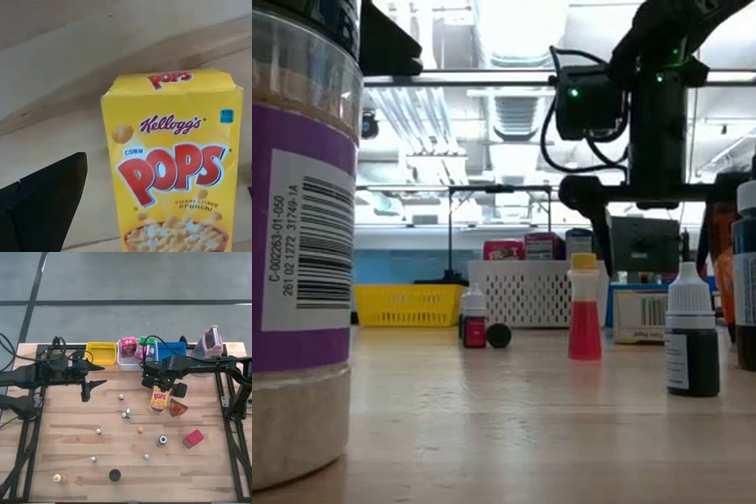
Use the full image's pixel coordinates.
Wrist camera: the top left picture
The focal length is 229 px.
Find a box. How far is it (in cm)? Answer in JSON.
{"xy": [172, 154], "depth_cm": 12.7}
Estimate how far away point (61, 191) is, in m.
0.081
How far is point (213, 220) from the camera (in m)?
0.138
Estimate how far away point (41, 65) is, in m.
0.155
